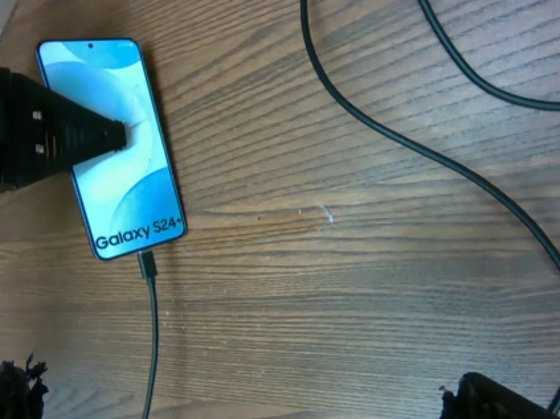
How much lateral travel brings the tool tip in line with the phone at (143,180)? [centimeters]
8.6 to the left
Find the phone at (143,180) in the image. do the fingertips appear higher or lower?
lower
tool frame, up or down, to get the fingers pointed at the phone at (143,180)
down
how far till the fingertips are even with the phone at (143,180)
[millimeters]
245
